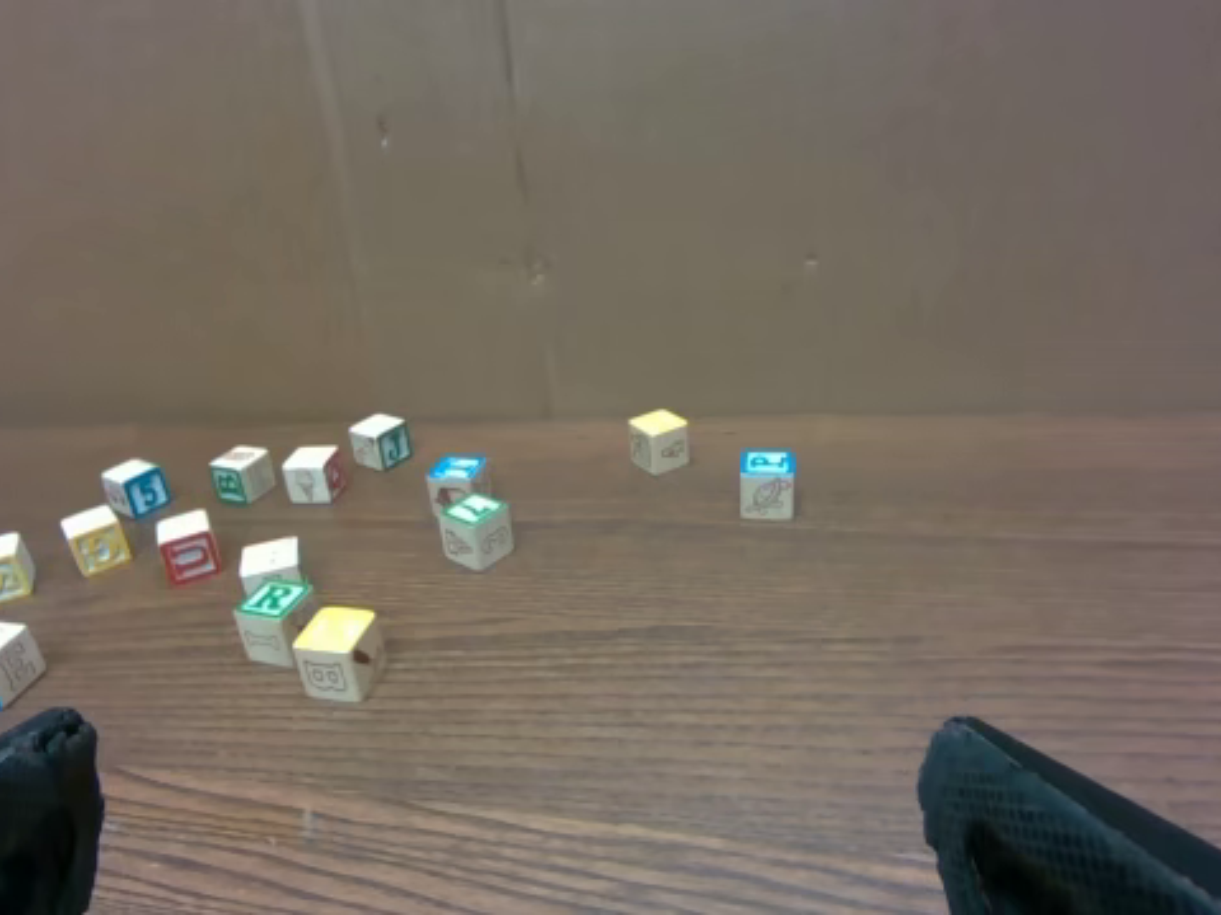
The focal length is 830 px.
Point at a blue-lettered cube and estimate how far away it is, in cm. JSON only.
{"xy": [766, 466], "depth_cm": 47.6}
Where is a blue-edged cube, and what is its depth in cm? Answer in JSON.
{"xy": [461, 474], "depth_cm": 51.2}
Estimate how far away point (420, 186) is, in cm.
60.3
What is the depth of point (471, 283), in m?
0.63
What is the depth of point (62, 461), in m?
0.70
